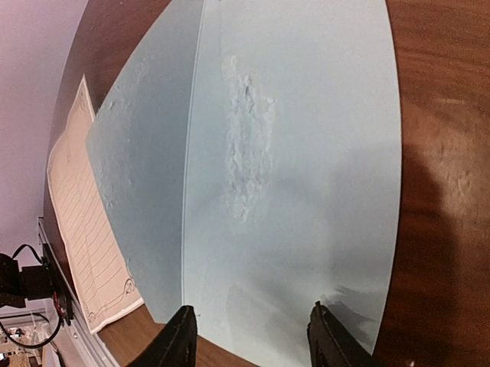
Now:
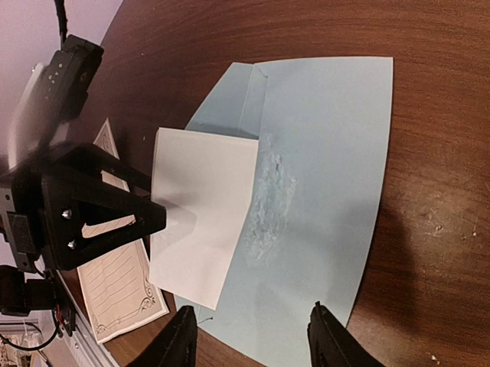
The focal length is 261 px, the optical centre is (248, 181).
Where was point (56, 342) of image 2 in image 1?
[61, 332]
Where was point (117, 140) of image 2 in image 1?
[94, 95]
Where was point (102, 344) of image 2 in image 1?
[96, 334]
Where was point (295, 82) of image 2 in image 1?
out of view
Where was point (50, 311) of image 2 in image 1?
[50, 299]
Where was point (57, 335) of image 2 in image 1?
[61, 324]
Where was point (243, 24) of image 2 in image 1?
out of view
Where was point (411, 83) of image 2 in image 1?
out of view
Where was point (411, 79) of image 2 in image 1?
out of view
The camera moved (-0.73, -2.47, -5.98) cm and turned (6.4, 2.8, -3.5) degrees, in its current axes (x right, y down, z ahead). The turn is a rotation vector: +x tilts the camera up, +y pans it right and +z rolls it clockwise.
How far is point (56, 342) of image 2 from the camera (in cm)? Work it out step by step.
In image 1: (61, 332)
Lens distortion: too large to triangulate
Depth by eye ~ 39.2 cm
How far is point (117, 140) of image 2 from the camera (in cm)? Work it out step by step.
In image 1: (94, 95)
Lens distortion: too large to triangulate
Depth by eye ~ 31.2 cm
